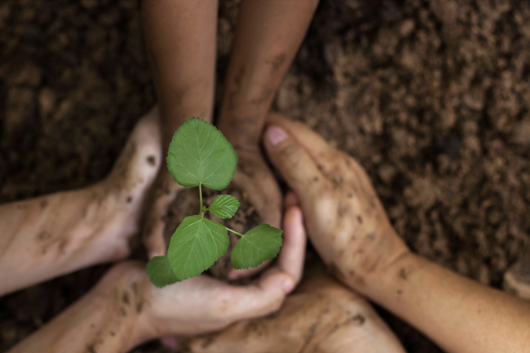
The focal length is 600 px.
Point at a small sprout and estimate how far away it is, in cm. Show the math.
Position in the image: (199, 231)
Endpoints: (199, 118), (211, 266)
Size in pixels = √((211 - 199)² + (266 - 118)²) = 148 px
Physical size ≈ 11.0 cm
Distance from the camera = focal length · physical size / size in pixels = 600 · 11.0 / 148 = 44.6 cm
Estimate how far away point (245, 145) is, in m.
0.640
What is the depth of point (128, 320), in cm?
62.0
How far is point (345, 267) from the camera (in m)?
0.632
